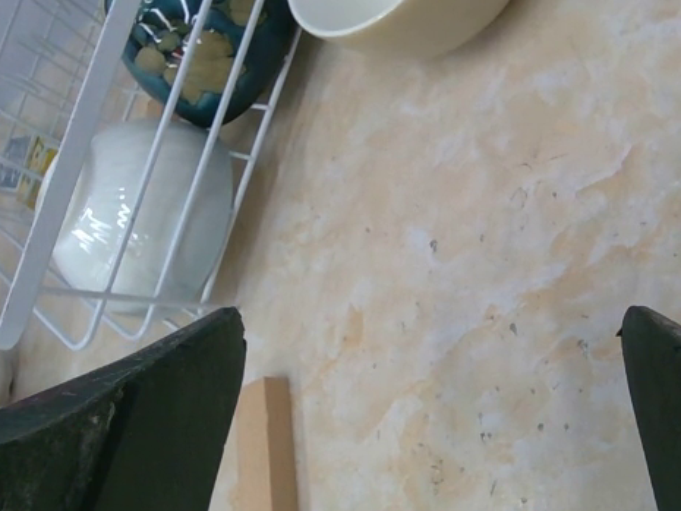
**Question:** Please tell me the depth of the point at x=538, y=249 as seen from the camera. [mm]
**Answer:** 231 mm

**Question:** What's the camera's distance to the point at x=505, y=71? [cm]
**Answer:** 26.4 cm

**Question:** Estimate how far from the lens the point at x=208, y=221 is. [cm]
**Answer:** 34.8 cm

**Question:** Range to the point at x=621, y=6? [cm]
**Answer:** 22.6 cm

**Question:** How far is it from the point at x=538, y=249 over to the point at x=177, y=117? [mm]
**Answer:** 239 mm

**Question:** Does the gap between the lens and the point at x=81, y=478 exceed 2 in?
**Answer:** yes

